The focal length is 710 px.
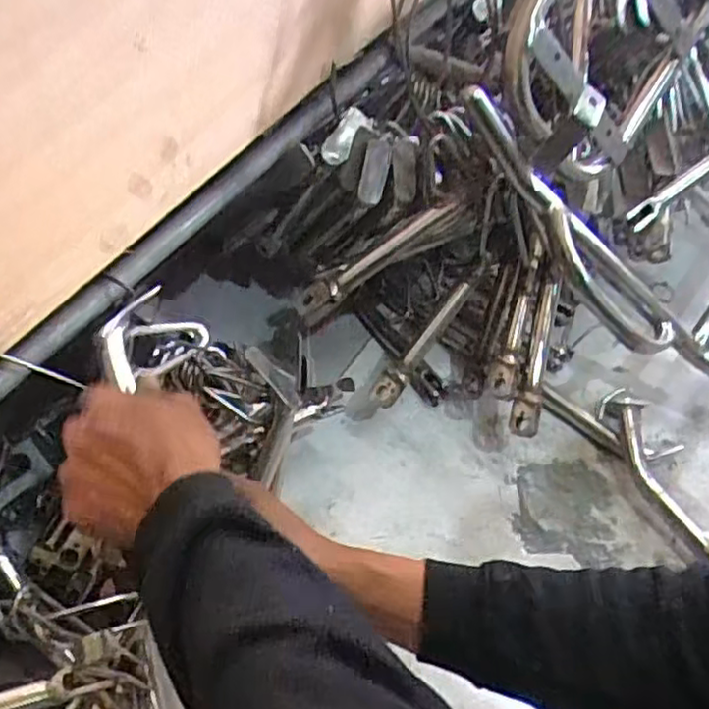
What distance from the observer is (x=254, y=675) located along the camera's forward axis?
0.280 meters

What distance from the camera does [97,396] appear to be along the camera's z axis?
1.423 ft

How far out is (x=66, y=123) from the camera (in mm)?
436

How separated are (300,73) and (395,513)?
1.518 feet

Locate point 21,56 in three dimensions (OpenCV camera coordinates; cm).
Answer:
(-18.0, -16.1, 38.4)

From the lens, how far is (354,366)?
2.832ft

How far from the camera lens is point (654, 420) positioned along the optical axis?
0.817 m

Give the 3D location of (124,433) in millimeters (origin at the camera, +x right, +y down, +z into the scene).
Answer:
(-134, 46, 415)

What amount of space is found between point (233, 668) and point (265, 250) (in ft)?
1.957

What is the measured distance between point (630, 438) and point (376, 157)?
15.75 inches

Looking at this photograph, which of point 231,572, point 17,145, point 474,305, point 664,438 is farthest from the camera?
point 474,305

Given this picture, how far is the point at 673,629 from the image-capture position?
0.389 m

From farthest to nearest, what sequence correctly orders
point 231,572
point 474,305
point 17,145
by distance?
1. point 474,305
2. point 17,145
3. point 231,572

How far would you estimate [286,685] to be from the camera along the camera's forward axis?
27.7 centimetres

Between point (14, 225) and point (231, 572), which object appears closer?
point (231, 572)

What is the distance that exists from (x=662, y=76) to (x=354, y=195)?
0.361 meters

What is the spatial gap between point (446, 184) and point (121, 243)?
1.137ft

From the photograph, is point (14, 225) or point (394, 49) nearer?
point (14, 225)

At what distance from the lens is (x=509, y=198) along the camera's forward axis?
70.7 cm

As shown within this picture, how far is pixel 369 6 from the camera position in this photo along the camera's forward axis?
2.097 feet

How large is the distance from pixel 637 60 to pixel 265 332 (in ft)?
1.864

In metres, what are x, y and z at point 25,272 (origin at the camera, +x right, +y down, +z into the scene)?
(-0.205, -0.051, 0.443)

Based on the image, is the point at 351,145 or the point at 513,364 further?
the point at 513,364
